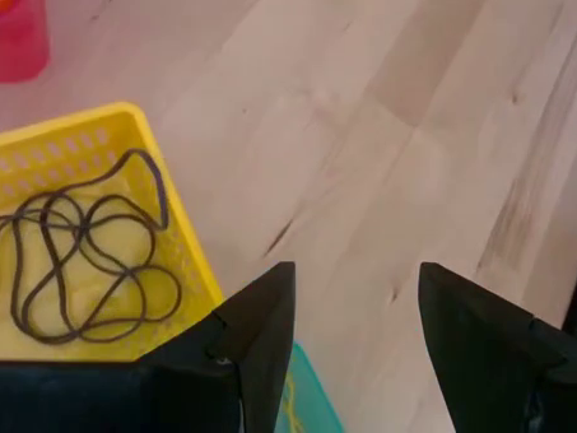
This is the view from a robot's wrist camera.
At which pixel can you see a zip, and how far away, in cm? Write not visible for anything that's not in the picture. not visible
